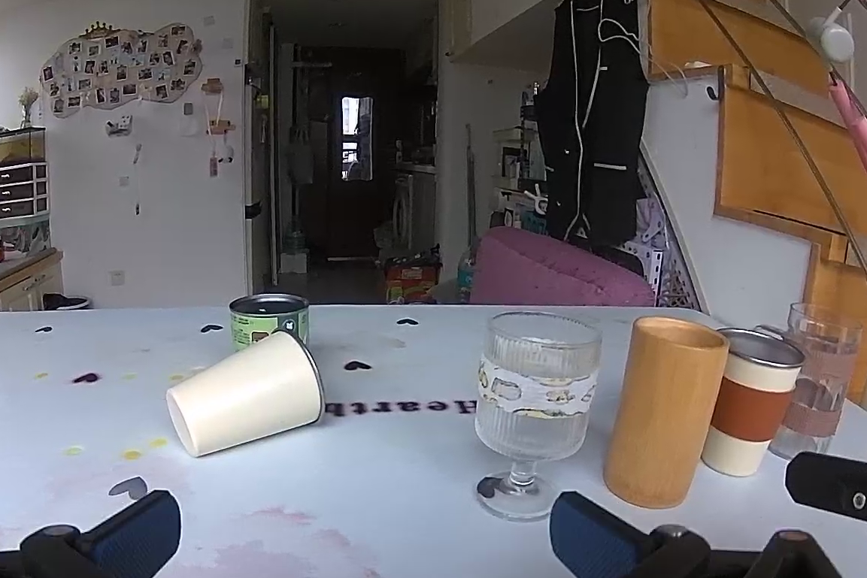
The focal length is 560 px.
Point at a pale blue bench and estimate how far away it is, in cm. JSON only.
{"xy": [292, 539], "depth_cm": 32.7}
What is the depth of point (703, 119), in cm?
76.0
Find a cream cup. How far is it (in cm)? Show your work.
Pixel: (247, 394)
Edge pixels: (179, 440), (316, 364)
Size in pixels = √((316 - 179)² + (440 - 364)²) = 157 px
True size ≈ 11.7 cm
Depth = focal length · true size / size in pixels = 560 · 11.7 / 157 = 41.7 cm
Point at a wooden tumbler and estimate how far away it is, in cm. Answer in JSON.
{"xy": [664, 411], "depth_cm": 32.2}
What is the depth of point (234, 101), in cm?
260.9
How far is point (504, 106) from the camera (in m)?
2.533
